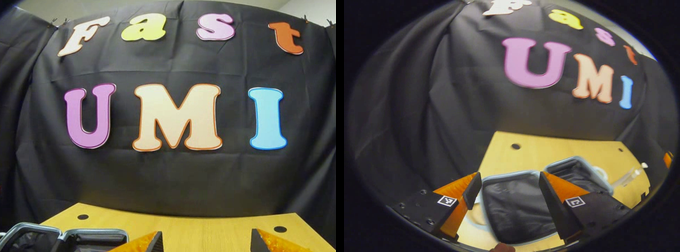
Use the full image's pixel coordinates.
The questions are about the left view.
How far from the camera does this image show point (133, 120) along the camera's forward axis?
28.58 inches

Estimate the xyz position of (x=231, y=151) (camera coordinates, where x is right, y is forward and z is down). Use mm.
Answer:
(247, 653, 110)

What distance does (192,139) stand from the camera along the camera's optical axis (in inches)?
26.90

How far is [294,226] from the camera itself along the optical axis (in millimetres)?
455

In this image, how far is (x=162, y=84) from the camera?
0.749 m

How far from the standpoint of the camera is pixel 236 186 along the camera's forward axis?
2.073ft

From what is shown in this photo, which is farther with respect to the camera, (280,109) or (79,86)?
(79,86)

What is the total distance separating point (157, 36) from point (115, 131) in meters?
0.564

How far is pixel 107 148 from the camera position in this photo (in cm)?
72.4

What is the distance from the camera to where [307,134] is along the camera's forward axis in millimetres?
610

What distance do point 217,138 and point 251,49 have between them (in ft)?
1.798

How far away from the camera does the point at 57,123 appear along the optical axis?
782 millimetres

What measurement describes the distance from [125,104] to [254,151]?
576 millimetres

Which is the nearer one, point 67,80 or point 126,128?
point 126,128

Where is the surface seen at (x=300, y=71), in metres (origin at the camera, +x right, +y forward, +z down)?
(0.638, 0.682, -0.356)

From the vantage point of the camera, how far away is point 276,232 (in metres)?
0.452

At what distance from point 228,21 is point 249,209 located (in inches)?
43.23

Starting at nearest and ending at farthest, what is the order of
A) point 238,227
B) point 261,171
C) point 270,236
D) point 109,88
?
point 270,236 → point 238,227 → point 261,171 → point 109,88

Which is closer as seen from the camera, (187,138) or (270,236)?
(270,236)

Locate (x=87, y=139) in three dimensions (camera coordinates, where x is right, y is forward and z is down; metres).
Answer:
(-0.360, 0.726, 0.050)

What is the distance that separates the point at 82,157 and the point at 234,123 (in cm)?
68.3

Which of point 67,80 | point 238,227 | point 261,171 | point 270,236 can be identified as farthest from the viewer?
point 67,80

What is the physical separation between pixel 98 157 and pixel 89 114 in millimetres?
213
